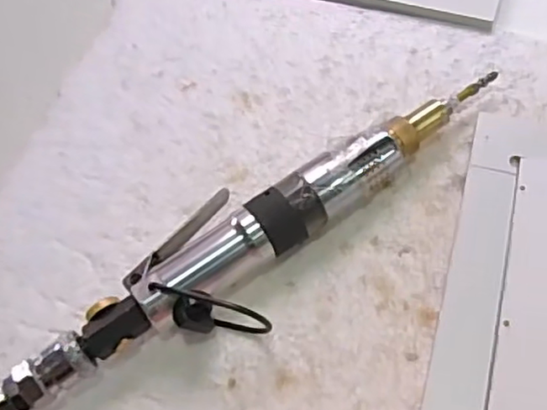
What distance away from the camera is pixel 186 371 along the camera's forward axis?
0.330 m

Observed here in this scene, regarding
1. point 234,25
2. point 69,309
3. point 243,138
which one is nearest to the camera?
point 69,309

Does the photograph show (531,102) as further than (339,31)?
No

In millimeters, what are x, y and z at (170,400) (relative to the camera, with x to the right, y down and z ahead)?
(-47, 92, 325)

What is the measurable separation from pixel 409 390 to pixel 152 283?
13.3 cm

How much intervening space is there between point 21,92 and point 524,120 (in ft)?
1.212

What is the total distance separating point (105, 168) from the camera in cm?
39.7

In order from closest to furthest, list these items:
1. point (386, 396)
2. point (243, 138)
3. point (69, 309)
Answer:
point (386, 396) → point (69, 309) → point (243, 138)

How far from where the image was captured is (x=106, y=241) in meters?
0.375

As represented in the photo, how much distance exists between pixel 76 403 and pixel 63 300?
55mm

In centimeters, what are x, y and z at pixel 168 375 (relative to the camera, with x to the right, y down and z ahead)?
(-4.9, 8.2, 33.1)

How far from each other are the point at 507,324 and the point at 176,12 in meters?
0.314

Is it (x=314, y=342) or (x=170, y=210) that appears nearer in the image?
(x=314, y=342)

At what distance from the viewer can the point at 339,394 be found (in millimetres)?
311

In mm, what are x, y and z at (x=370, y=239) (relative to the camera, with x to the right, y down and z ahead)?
(54, 19, 347)

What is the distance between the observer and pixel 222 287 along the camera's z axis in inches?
13.41

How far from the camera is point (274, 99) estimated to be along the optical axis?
1.339 feet

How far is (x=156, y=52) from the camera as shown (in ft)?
1.445

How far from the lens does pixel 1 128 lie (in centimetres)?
48.7

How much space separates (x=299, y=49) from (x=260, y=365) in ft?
0.694

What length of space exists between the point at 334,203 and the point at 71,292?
14.7cm

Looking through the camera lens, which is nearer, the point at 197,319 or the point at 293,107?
the point at 197,319

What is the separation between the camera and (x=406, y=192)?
1.178 ft
